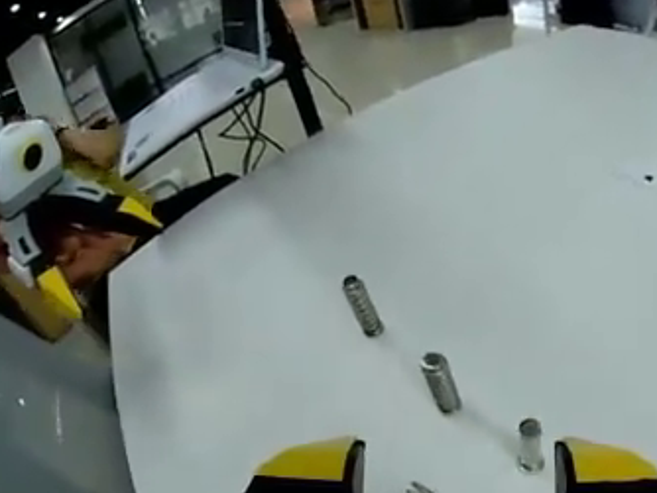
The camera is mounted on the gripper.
* **pixel 477,309 z-depth:** 30.8 cm.
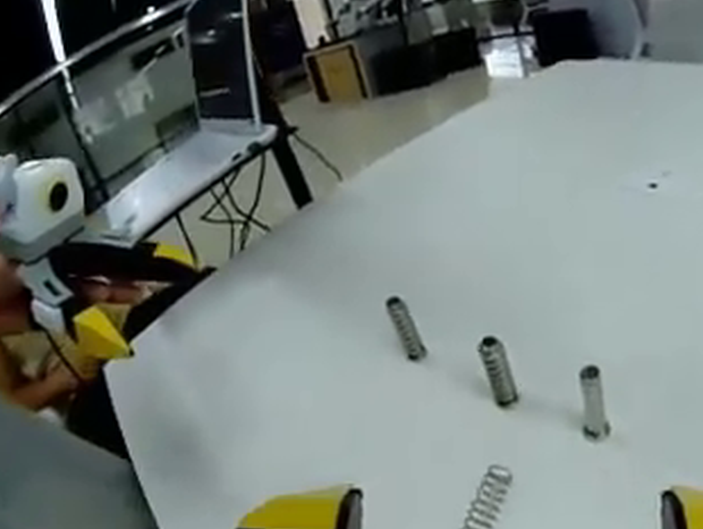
* **pixel 484,418 z-depth:** 30.6 cm.
